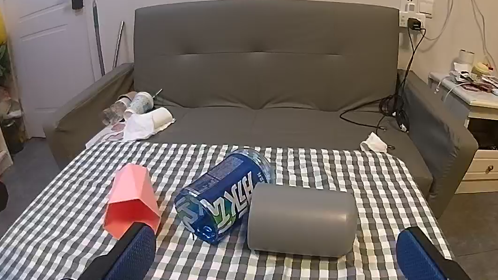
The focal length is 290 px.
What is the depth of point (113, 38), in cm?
122.9
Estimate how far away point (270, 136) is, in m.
0.966
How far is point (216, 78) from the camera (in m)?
1.165
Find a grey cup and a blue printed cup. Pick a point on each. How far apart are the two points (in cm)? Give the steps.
Grey cup: pixel (301, 221), depth ≈ 25.9 cm
Blue printed cup: pixel (224, 198), depth ≈ 28.5 cm
Difference in the image plane ≈ 7.8 cm
Depth difference = 28.5 − 25.9 = 2.6 cm
Distance = √(difference in the image plane² + depth difference²) = √(7.8² + 2.6²) = 8.2 cm
